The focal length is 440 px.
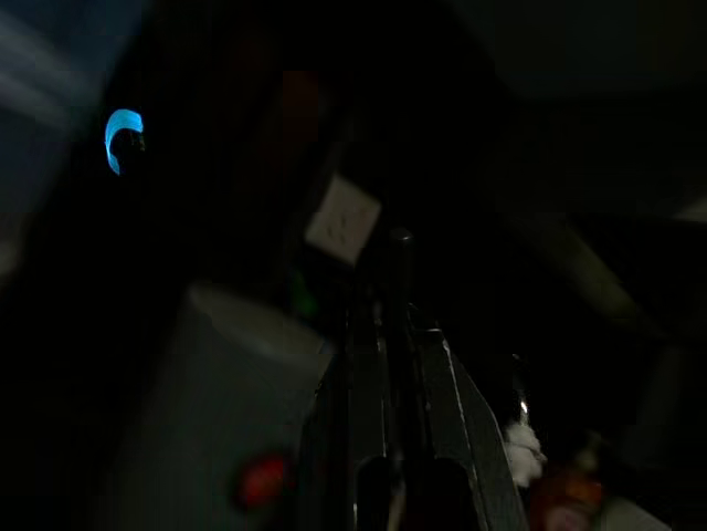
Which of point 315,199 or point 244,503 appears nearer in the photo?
point 244,503

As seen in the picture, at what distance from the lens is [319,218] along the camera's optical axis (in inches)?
19.58

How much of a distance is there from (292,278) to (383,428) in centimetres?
43.2

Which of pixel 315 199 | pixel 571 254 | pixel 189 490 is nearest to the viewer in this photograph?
pixel 189 490

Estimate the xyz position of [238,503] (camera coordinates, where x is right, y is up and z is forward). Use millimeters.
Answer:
(-74, -146, 270)

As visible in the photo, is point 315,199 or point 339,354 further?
point 315,199

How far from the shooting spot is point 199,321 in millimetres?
274

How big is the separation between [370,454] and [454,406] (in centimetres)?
1.7

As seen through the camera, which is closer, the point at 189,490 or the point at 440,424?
the point at 440,424

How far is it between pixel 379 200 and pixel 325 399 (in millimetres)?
477

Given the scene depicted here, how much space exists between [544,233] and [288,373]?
55.5 cm

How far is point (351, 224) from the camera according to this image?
1.712ft

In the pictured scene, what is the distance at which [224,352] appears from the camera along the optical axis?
26.2 cm

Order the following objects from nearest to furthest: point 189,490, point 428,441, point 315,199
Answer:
point 428,441 < point 189,490 < point 315,199

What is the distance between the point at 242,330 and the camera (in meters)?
0.289

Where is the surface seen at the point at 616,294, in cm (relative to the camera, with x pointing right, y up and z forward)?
(46.4, -4.4, 77.1)

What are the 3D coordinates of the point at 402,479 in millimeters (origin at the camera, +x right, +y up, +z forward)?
(7, -34, 70)

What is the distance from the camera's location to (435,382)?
0.076 meters

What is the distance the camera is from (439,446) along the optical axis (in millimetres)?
65

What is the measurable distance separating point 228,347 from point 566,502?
0.694m

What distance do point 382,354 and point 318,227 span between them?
0.424 metres

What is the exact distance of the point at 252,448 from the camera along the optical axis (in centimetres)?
26.8

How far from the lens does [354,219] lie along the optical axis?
52.3 cm
